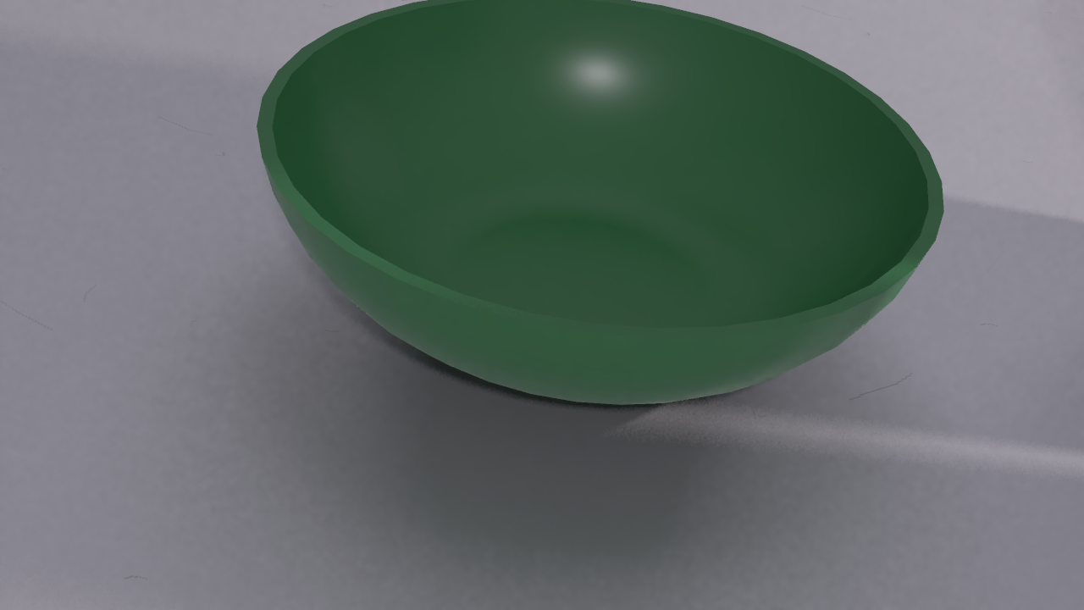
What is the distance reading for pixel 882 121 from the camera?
39.7 centimetres

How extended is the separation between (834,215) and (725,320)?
35 mm

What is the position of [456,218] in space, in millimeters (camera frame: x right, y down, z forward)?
(-19, -19, 409)

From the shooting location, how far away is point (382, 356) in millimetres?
371

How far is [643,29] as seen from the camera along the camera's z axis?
42.9 cm

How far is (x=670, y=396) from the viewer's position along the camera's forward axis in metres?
0.339

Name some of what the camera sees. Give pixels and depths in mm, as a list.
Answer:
- bowl [596, 192]: 424 mm

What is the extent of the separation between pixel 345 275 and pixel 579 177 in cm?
10.2

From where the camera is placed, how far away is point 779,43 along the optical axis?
420mm

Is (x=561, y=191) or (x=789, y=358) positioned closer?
(x=789, y=358)

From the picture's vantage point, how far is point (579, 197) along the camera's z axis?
42.2 cm

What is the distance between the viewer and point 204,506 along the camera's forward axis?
32.8cm

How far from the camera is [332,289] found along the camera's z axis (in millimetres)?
389

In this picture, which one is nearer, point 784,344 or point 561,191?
point 784,344

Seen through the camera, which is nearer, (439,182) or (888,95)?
(439,182)

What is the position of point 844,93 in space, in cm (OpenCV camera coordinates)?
(6.6, -4.6, 40.7)

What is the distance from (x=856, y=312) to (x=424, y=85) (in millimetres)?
127

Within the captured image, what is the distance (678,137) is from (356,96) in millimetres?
75
